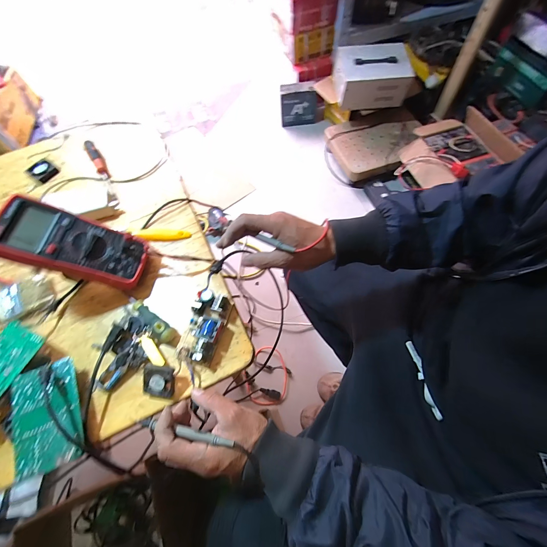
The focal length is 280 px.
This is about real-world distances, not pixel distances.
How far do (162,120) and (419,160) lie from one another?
3.874ft

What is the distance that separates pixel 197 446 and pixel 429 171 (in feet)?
3.596

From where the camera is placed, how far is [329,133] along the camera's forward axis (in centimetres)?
121.9

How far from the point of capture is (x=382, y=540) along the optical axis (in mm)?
259

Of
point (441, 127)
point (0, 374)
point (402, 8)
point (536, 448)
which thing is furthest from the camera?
point (402, 8)

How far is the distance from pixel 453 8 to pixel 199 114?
4.047 feet

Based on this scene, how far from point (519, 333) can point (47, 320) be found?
23.61 inches

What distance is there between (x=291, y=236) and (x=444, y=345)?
0.265 metres

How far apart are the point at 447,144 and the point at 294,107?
0.685 meters

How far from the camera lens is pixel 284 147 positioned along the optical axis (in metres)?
1.318

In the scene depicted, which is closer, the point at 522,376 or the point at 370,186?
the point at 522,376

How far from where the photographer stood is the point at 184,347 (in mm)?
383

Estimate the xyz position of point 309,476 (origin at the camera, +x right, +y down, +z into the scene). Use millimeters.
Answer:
(41, 233, 315)

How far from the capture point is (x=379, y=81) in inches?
39.98

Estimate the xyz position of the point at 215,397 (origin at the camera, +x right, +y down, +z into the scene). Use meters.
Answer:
(-0.071, 0.150, 0.333)

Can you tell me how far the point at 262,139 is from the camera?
4.420 feet

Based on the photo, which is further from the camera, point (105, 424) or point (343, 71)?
point (343, 71)

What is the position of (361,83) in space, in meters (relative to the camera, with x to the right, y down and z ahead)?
(0.327, -0.704, 1.017)

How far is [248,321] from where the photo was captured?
37.64 inches

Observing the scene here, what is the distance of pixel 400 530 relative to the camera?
262 mm

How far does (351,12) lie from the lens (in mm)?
1104

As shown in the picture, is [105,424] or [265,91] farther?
[265,91]

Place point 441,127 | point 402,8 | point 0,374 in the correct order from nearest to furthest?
point 0,374, point 441,127, point 402,8
